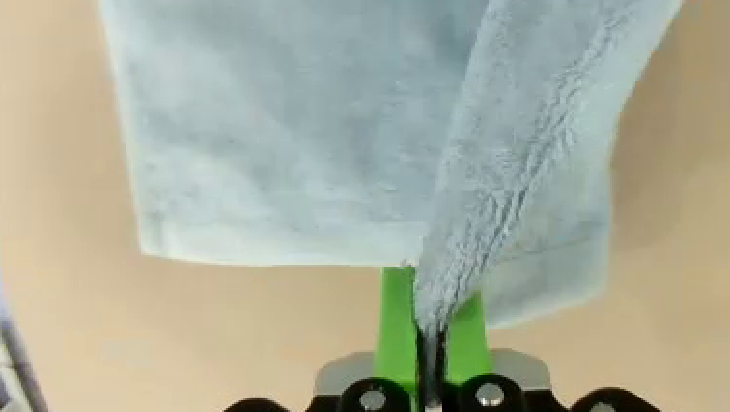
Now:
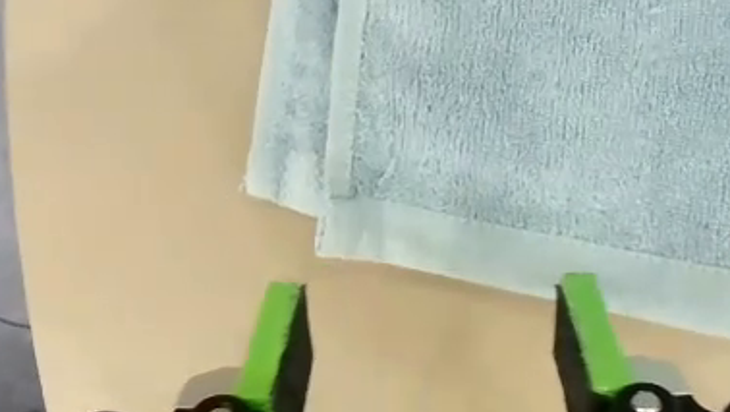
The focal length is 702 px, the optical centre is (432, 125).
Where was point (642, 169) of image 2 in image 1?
[351, 209]
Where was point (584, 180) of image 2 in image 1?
[314, 222]
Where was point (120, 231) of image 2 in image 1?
[63, 288]
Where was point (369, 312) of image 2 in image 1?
[214, 325]
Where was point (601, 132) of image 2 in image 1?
[315, 188]
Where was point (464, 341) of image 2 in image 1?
[277, 340]
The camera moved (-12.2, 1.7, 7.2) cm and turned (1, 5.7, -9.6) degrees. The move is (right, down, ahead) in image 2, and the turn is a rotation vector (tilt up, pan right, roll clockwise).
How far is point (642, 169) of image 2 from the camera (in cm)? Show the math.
Match in image 1: (351, 209)
Lens distortion: small
Corrected for the turn = (351, 209) rotated by (-1, -5.7, 9.6) degrees = (265, 202)
Shift in x = 265 − 642 = -377 px
Pixels from centre = 265 − 432 = -167 px
Depth = (focal length × move right − pixels from centre × move ahead) ÷ shift = (702 × (-12.2) − (-167) × 7.2) ÷ (-377) = (-8564.4 − (-1202.4)) ÷ (-377) = -7362 ÷ (-377) = 19.5 cm
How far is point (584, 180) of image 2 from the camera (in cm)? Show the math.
Match in image 1: (314, 222)
Lens distortion: small
Corrected for the turn = (314, 222) rotated by (-1, -5.7, 9.6) degrees = (225, 209)
Shift in x = 225 − 584 = -359 px
Pixels from centre = 225 − 432 = -207 px
Depth = (focal length × move right − pixels from centre × move ahead) ÷ shift = (702 × (-12.2) − (-207) × 7.2) ÷ (-359) = (-8564.4 − (-1490.4)) ÷ (-359) = -7074 ÷ (-359) = 19.7 cm
